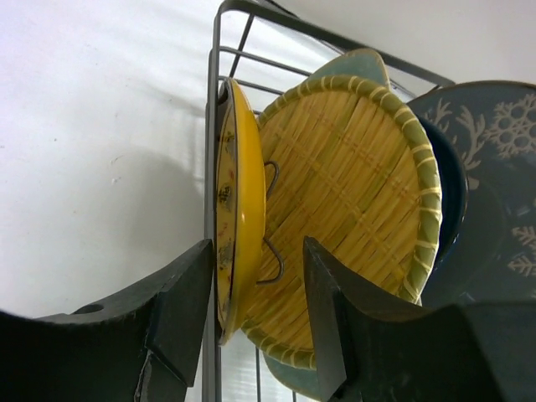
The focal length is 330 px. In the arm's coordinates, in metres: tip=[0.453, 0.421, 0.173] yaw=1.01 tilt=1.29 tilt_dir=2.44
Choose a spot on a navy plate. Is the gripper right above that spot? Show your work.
Navy plate: pixel (450, 197)
Where the gripper would land: (258, 246)
Error right in the picture: about 0.110 m
Error up in the picture: about 0.035 m
Picture right, in the arm's axes = (cos(yaw), sin(yaw)) = (cos(1.01), sin(1.01)) = (0.532, 0.847)
Picture up, in the arm's axes = (-sin(yaw), cos(yaw)) = (-0.847, 0.532)
Move = error right * picture right + error up * picture up = 0.110 * (0.532, 0.847) + 0.035 * (-0.847, 0.532) = (0.029, 0.112) m
New position = tip + move = (0.453, 0.421) + (0.029, 0.112) = (0.482, 0.533) m
Distance to move = sqrt(0.029^2 + 0.112^2) = 0.116 m
Lined up (within 0.02 m)? 0.116 >= 0.02, so no
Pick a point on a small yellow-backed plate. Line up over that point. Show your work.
Small yellow-backed plate: pixel (236, 209)
Where the gripper would land: (258, 246)
Error right in the picture: about -0.018 m
Error up in the picture: about 0.009 m
Picture right, in the arm's axes = (cos(yaw), sin(yaw)) = (cos(1.01), sin(1.01)) = (0.532, 0.847)
Picture up, in the arm's axes = (-sin(yaw), cos(yaw)) = (-0.847, 0.532)
Move = error right * picture right + error up * picture up = -0.018 * (0.532, 0.847) + 0.009 * (-0.847, 0.532) = (-0.017, -0.010) m
New position = tip + move = (0.453, 0.421) + (-0.017, -0.010) = (0.436, 0.411) m
Distance to move = sqrt((-0.017)^2 + (-0.010)^2) = 0.01972 m
Lined up before moving (within 0.02 m)? 0.01972 < 0.02, so yes
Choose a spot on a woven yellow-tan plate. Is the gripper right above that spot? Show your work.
Woven yellow-tan plate: pixel (353, 184)
Where the gripper would land: (258, 246)
Error right in the picture: about 0.056 m
Error up in the picture: about 0.041 m
Picture right, in the arm's axes = (cos(yaw), sin(yaw)) = (cos(1.01), sin(1.01)) = (0.532, 0.847)
Picture up, in the arm's axes = (-sin(yaw), cos(yaw)) = (-0.847, 0.532)
Move = error right * picture right + error up * picture up = 0.056 * (0.532, 0.847) + 0.041 * (-0.847, 0.532) = (-0.005, 0.069) m
New position = tip + move = (0.453, 0.421) + (-0.005, 0.069) = (0.448, 0.490) m
Distance to move = sqrt((-0.005)^2 + 0.069^2) = 0.069 m
Lined up (within 0.02 m)? 0.069 >= 0.02, so no
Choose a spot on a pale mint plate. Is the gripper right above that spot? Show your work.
Pale mint plate: pixel (357, 63)
Where the gripper would land: (258, 246)
Error right in the picture: about 0.060 m
Error up in the picture: about 0.120 m
Picture right, in the arm's axes = (cos(yaw), sin(yaw)) = (cos(1.01), sin(1.01)) = (0.532, 0.847)
Picture up, in the arm's axes = (-sin(yaw), cos(yaw)) = (-0.847, 0.532)
Move = error right * picture right + error up * picture up = 0.060 * (0.532, 0.847) + 0.120 * (-0.847, 0.532) = (-0.070, 0.115) m
New position = tip + move = (0.453, 0.421) + (-0.070, 0.115) = (0.383, 0.536) m
Distance to move = sqrt((-0.070)^2 + 0.115^2) = 0.135 m
Lined up (within 0.02 m)? 0.135 >= 0.02, so no
